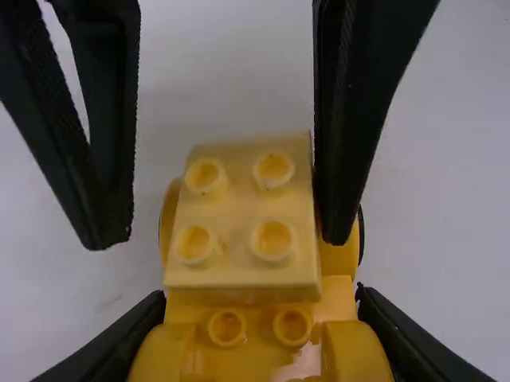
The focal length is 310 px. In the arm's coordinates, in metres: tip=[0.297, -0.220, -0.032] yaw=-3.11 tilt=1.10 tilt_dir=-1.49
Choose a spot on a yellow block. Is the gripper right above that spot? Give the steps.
Yellow block: at (243, 244)
Spot straight below the gripper: (263, 306)
Offset right in the image ≈ -0.001 m
Offset up in the image ≈ 0.004 m
Image right, in the arm's axes = (cos(yaw), sin(yaw)) = (cos(-3.11), sin(-3.11)) = (-1.000, -0.032)
Image up, in the arm's axes = (-sin(yaw), cos(yaw)) = (0.032, -1.000)
Move = offset right · image right + offset up · image up = -0.001 · (-1.000, -0.032) + 0.004 · (0.032, -1.000) = (0.001, -0.004) m
Target = tip + move = (0.297, -0.220) + (0.001, -0.004) = (0.298, -0.224) m
Distance to move = √(0.001² + (-0.004)²) = 0.004 m
Lined up (within 0.02 m)? 0.004 < 0.02, so yes
